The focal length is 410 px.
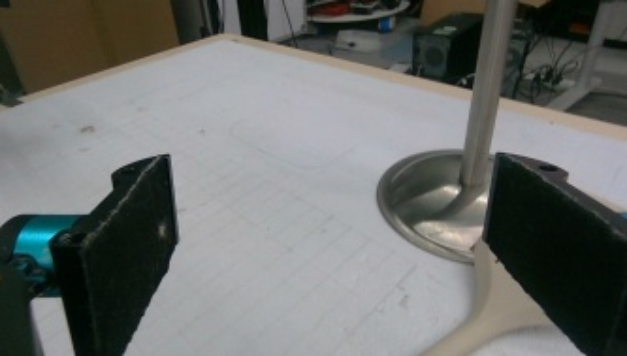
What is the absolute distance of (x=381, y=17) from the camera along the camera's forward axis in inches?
114.11

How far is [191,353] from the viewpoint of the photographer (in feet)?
0.796

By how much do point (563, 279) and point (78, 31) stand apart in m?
2.105

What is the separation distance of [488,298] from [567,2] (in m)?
2.887

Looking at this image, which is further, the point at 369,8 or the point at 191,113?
the point at 369,8

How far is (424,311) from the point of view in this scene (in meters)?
0.260

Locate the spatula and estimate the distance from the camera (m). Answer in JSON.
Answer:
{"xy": [471, 323], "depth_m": 0.252}

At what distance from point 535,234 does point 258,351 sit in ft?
0.647

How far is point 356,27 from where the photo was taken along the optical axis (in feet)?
9.824

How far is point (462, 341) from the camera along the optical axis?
0.795ft

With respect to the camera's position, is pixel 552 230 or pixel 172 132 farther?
pixel 172 132

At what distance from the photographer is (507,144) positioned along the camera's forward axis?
41.4cm

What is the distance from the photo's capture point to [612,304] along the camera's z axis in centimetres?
6.6

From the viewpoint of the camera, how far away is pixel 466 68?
1.796 metres

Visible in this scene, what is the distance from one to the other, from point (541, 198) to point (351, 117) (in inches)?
15.92

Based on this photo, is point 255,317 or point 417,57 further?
point 417,57

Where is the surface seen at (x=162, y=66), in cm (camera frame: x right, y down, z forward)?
(-25.7, -18.9, 67.3)

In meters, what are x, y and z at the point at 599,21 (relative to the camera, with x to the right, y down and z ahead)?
(1.105, -0.608, 1.624)
